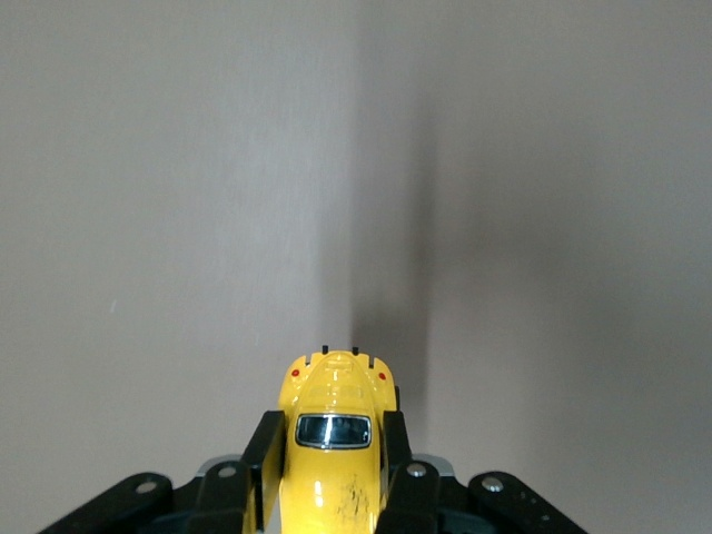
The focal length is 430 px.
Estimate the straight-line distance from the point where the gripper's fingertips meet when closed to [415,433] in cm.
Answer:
13.1

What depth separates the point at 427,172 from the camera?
0.810ft

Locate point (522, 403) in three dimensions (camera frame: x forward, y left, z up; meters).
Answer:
(0.273, -0.103, -0.083)

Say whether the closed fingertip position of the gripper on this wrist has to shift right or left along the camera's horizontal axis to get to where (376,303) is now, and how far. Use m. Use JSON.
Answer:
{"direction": "right", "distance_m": 0.021}

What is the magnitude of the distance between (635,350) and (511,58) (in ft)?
0.623

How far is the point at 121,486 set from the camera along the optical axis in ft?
0.358

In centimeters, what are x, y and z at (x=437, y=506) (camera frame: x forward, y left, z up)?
(10.2, -1.9, -5.6)

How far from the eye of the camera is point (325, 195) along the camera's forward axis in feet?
0.822

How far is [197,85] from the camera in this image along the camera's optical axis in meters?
0.241

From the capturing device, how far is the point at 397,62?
0.773ft

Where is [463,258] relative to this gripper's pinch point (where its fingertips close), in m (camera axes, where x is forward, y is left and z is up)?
(0.091, -0.072, 0.070)

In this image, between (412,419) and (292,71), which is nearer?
(292,71)

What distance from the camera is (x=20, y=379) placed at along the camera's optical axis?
0.913 feet

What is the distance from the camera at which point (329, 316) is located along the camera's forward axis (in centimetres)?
26.5

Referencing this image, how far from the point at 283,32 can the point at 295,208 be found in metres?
0.096

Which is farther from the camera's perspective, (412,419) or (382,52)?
(412,419)

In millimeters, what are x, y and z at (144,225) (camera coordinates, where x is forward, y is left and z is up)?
(257, 129, 28)

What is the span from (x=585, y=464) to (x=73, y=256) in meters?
0.350

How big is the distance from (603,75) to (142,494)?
28.0 cm

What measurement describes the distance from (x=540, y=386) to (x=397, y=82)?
0.202 m

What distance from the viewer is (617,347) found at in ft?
0.866

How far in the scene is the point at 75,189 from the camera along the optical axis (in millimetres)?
254

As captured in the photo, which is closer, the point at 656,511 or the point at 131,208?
the point at 131,208

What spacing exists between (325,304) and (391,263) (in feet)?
0.155

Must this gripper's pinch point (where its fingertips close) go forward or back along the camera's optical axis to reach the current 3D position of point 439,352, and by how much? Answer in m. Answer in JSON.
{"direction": "forward", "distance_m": 0.103}
